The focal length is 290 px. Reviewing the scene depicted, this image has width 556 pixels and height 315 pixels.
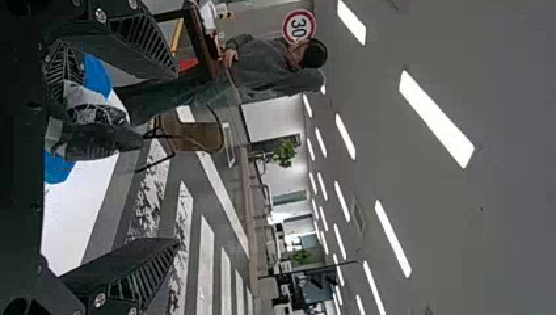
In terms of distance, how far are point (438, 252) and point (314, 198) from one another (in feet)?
17.726

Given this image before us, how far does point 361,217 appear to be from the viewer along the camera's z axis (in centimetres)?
629.5

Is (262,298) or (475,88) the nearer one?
(475,88)

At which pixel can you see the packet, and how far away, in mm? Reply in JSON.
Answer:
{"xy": [95, 141], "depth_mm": 198}

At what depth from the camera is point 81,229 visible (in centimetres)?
57.9

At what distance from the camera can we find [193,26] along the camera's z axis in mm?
1227

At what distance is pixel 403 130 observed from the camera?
3.536 meters

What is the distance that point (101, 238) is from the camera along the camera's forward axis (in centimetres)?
177.8

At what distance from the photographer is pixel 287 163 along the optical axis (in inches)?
340.79

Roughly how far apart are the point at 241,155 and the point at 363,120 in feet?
14.423

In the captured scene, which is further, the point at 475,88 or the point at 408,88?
the point at 408,88

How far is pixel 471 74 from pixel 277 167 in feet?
21.842

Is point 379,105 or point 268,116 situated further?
point 268,116

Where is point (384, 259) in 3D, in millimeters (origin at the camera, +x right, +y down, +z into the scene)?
(1876, 1889, 5194)

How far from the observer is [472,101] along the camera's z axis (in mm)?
2228

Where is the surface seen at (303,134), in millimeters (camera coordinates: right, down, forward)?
(630, -645, 8518)

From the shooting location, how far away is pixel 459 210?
104.02 inches

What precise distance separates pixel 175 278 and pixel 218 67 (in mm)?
2159
